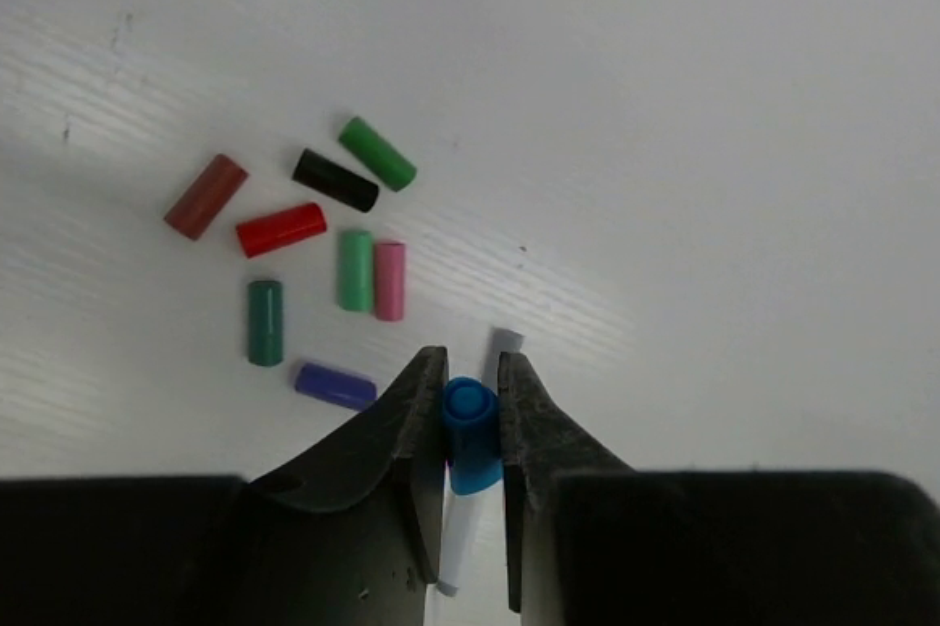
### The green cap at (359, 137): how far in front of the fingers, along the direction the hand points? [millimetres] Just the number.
107

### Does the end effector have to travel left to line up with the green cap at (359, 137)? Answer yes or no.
Yes

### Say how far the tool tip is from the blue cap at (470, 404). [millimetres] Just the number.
27

